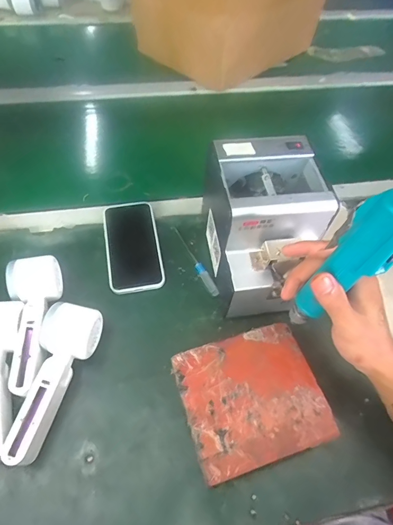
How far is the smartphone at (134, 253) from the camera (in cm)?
50.6
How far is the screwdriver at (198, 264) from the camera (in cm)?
50.5
